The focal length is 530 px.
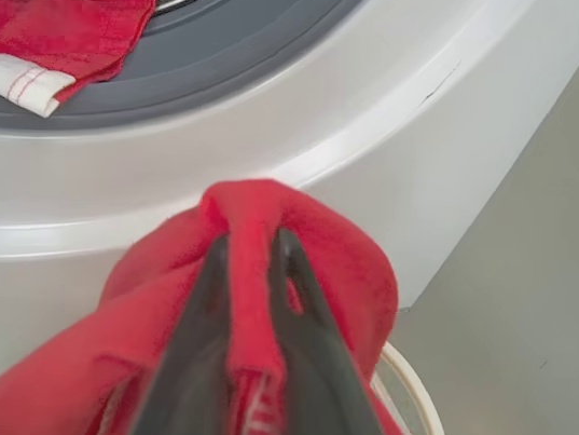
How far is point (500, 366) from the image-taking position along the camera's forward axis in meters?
0.548

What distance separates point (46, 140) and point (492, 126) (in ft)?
0.885

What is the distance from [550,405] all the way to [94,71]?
20.13 inches

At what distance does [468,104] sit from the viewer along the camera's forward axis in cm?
31.7

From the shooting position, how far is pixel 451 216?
0.432 m

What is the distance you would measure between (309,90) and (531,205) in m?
0.505

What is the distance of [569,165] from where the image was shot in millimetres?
758

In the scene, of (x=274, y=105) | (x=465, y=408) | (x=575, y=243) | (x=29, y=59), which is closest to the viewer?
(x=29, y=59)

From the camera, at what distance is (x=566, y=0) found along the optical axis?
0.892ft

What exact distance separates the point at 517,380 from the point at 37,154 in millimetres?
485

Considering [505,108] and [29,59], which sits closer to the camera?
[29,59]

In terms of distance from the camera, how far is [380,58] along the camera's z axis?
28.7 centimetres

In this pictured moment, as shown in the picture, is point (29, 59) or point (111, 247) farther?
point (111, 247)

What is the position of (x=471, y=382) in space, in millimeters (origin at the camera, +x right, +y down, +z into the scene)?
(173, 156, 531)

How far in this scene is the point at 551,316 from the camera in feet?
1.955

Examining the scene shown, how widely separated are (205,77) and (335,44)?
70 mm

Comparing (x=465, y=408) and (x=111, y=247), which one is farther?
(x=465, y=408)

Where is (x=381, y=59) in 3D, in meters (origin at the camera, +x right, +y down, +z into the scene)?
(0.051, -0.087, 0.287)

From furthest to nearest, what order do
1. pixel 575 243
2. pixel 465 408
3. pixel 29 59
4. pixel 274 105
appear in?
pixel 575 243 > pixel 465 408 > pixel 274 105 > pixel 29 59

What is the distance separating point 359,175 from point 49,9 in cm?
20.4

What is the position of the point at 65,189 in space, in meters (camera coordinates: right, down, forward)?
(-0.123, -0.015, 0.286)

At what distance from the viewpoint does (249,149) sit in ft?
1.019

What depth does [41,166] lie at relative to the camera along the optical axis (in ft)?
0.883
